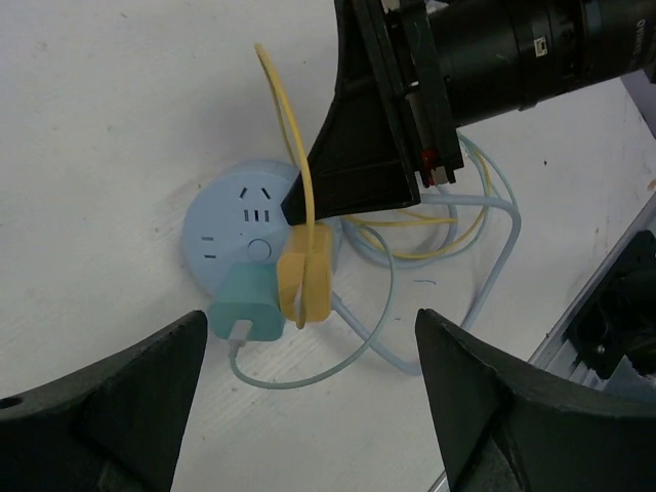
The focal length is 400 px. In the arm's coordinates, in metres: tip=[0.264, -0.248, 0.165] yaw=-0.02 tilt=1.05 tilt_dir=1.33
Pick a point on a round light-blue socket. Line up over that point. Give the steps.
Round light-blue socket: pixel (241, 231)
Spot straight below the gripper: (267, 316)
Gap right in the picture: about -0.012 m
Gap up in the picture: about 0.050 m
Picture right, in the arm's axes = (cos(yaw), sin(yaw)) = (cos(-0.02), sin(-0.02)) = (1.000, -0.020)
Picture up, in the arm's axes = (-sin(yaw), cos(yaw)) = (0.020, 1.000)
Move = gap right * picture right + gap up * picture up = -0.012 * (1.000, -0.020) + 0.050 * (0.020, 1.000) = (-0.011, 0.050) m
New position = tip + move = (0.264, -0.248) + (-0.011, 0.050) = (0.253, -0.198) m
Distance to move = sqrt((-0.011)^2 + 0.050^2) = 0.051 m
Lined up before the move (within 0.02 m)? 0.051 >= 0.02, so no
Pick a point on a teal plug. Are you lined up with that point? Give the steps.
Teal plug: pixel (247, 301)
Spot straight below the gripper: (267, 316)
Gap right in the picture: about -0.010 m
Gap up in the picture: about 0.007 m
Picture right, in the arm's axes = (cos(yaw), sin(yaw)) = (cos(-0.02), sin(-0.02)) = (1.000, -0.020)
Picture up, in the arm's axes = (-sin(yaw), cos(yaw)) = (0.020, 1.000)
Move = gap right * picture right + gap up * picture up = -0.010 * (1.000, -0.020) + 0.007 * (0.020, 1.000) = (-0.010, 0.007) m
New position = tip + move = (0.264, -0.248) + (-0.010, 0.007) = (0.254, -0.241) m
Distance to move = sqrt((-0.010)^2 + 0.007^2) = 0.012 m
Lined up (within 0.02 m)? 0.012 < 0.02, so yes
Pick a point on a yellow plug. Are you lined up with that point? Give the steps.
Yellow plug: pixel (305, 282)
Spot straight below the gripper: (267, 316)
Gap right in the picture: about 0.016 m
Gap up in the picture: about 0.017 m
Picture right, in the arm's axes = (cos(yaw), sin(yaw)) = (cos(-0.02), sin(-0.02)) = (1.000, -0.020)
Picture up, in the arm's axes = (-sin(yaw), cos(yaw)) = (0.020, 1.000)
Move = gap right * picture right + gap up * picture up = 0.016 * (1.000, -0.020) + 0.017 * (0.020, 1.000) = (0.016, 0.017) m
New position = tip + move = (0.264, -0.248) + (0.016, 0.017) = (0.280, -0.231) m
Distance to move = sqrt(0.016^2 + 0.017^2) = 0.023 m
Lined up (within 0.02 m)? 0.023 >= 0.02, so no
